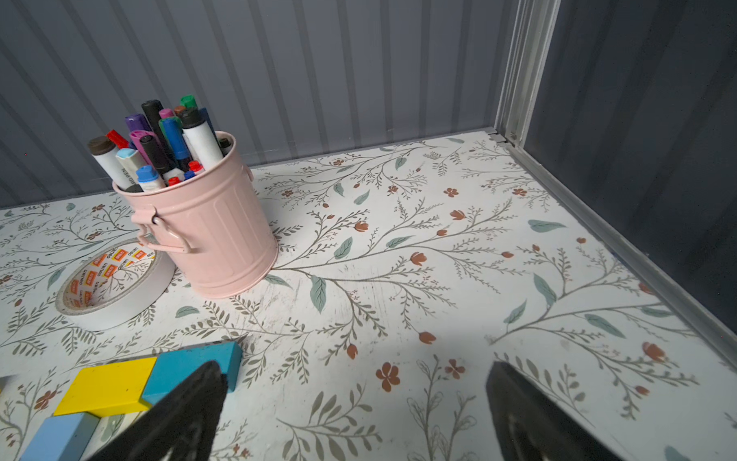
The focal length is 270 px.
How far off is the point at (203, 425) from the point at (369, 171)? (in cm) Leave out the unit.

35.0

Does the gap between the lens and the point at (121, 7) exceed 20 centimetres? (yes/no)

yes

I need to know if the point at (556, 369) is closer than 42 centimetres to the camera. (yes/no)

yes

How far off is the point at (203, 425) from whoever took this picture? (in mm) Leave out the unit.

84

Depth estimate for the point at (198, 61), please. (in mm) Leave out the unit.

365

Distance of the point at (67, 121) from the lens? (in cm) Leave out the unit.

39.4

